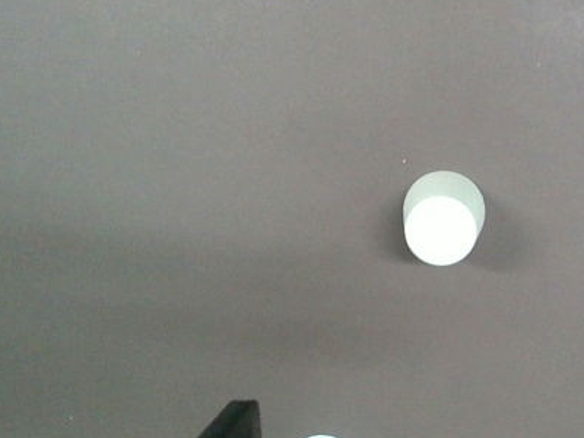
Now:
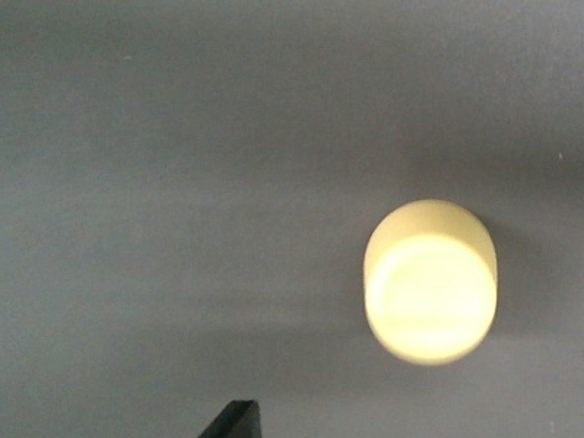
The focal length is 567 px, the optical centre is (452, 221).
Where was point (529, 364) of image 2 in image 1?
[527, 13]
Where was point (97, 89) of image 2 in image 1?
out of view
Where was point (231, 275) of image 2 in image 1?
out of view
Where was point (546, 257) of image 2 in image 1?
out of view
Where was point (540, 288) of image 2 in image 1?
out of view
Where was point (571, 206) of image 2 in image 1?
out of view
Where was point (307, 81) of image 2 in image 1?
out of view
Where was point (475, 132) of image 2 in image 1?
out of view
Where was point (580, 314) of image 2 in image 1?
out of view
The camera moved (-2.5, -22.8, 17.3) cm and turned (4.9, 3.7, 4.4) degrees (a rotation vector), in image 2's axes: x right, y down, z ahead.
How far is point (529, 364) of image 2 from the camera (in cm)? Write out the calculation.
Match in image 1: (527, 13)
Lens distortion: small
Corrected for the turn = (527, 13) rotated by (-4.9, -3.7, -4.4) degrees = (475, 64)
Disparity in y = 64 − 364 = -300 px
Pixels from centre = 64 − 221 = -157 px
Depth = (focal length × move down − pixels from centre × move ahead) / disparity = (567 × (-22.8) − (-157) × 17.3) / (-300) = (-12927.6 − (-2716.1)) / (-300) = -10211.5 / (-300) = 34.0 cm
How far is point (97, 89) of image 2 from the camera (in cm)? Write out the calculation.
Match in image 1: out of view, so can't triangulate
Estimated depth ≈ 30.6 cm
